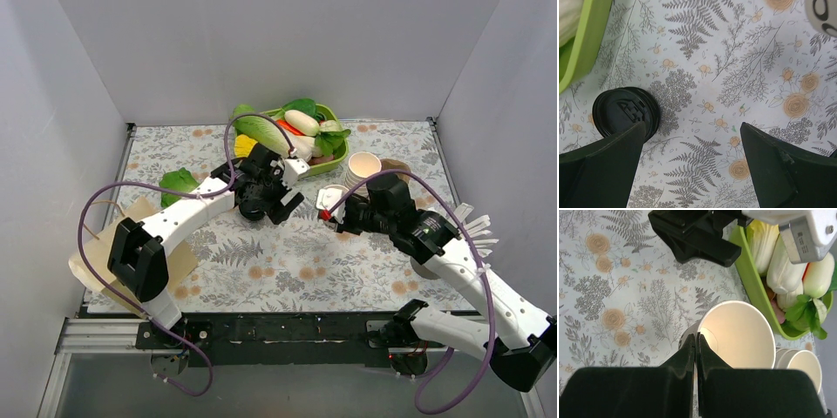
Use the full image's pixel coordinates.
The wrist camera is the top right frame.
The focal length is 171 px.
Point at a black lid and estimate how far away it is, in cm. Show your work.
Location: (624, 110)
Edge pixels: (592, 108), (660, 117)
Size in pixels = sqrt((660 - 592)**2 + (117 - 108)**2) = 69 px
Actual size ~ 9.9 cm
Depth = focal length * actual size / size in pixels = 171 * 9.9 / 69 = 24.5 cm
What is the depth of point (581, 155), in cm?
7.5
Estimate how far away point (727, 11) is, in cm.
25.4
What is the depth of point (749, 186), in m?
0.316
